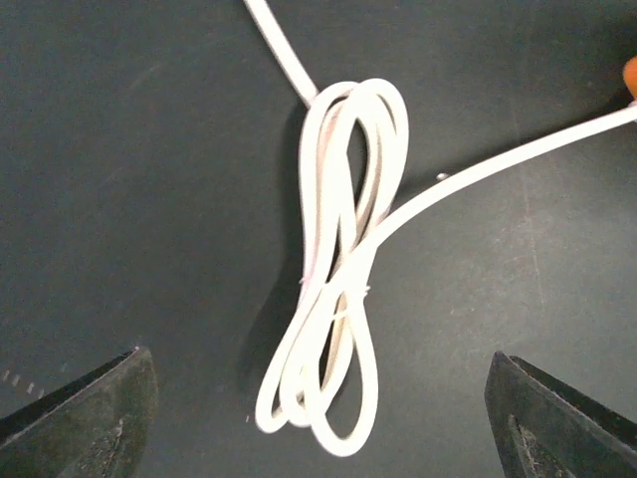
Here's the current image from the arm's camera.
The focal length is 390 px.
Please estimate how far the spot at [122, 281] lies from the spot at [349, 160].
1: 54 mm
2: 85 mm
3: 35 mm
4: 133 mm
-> 4
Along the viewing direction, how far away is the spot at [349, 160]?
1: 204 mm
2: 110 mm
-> 1
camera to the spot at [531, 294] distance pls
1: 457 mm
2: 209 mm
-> 2
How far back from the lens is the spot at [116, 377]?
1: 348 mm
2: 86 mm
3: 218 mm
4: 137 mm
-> 2
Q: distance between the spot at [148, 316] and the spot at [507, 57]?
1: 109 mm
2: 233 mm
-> 2
